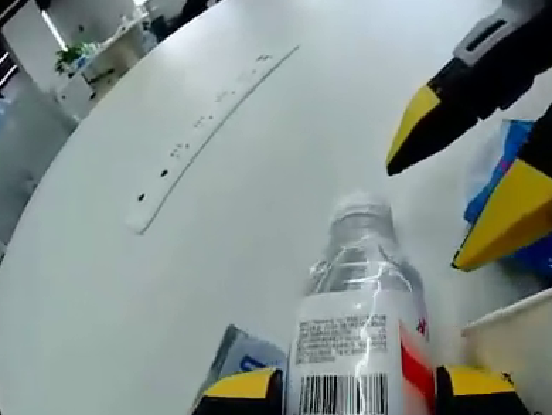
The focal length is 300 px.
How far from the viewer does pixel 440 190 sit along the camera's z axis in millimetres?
165

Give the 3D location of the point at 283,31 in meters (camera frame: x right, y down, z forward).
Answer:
(-0.004, -0.269, 0.406)

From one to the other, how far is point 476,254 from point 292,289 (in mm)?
106

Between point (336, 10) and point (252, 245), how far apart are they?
1.374 feet

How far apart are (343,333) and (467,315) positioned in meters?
0.08

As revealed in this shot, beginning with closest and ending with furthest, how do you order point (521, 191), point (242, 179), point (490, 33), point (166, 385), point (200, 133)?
point (521, 191) → point (490, 33) → point (166, 385) → point (242, 179) → point (200, 133)

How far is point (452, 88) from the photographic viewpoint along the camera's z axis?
4.39 inches

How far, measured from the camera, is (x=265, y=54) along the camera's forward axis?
371 mm

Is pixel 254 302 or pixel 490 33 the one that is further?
pixel 254 302

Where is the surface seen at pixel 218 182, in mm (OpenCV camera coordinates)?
(-48, -22, 247)

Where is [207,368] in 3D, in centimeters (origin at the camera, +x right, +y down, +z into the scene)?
(-4.7, 9.4, 16.0)

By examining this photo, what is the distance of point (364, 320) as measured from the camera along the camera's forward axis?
0.293 feet

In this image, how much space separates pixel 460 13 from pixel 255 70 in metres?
0.30

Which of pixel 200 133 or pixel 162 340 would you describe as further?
pixel 200 133

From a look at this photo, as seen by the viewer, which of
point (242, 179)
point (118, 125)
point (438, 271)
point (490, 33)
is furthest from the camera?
point (118, 125)

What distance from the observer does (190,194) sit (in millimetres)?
253

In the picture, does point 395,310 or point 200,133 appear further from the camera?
point 200,133

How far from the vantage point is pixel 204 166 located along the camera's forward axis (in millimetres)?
267

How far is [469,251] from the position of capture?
0.292ft

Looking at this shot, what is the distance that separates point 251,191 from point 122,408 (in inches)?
7.71

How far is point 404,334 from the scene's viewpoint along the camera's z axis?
0.272 feet

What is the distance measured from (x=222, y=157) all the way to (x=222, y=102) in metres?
0.10

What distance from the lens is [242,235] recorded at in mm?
204
